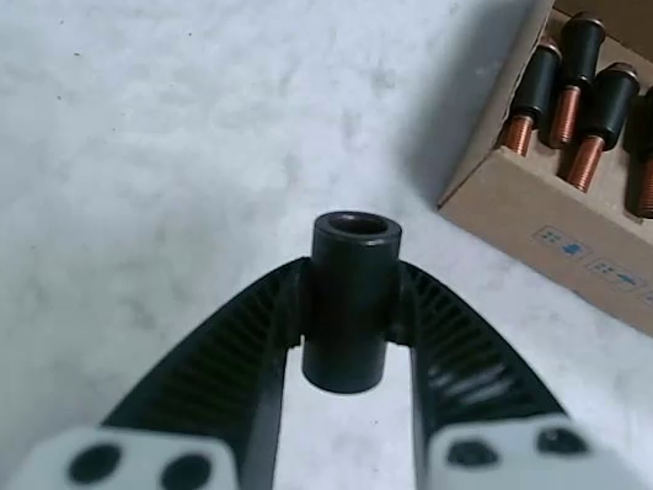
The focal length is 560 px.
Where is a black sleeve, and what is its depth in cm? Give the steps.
Position in the image: (352, 323)
Endpoints: (312, 298), (397, 307)
Apparent size = √((397 - 312)² + (307 - 298)²) = 85 px
Real size ≈ 1.9 cm
Distance = focal length · real size / apparent size = 560 · 1.9 / 85 = 12.5 cm
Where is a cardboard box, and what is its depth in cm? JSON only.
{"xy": [590, 249], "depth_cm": 18.7}
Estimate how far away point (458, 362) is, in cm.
9.7
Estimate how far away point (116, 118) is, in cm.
22.0
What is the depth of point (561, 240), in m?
0.192
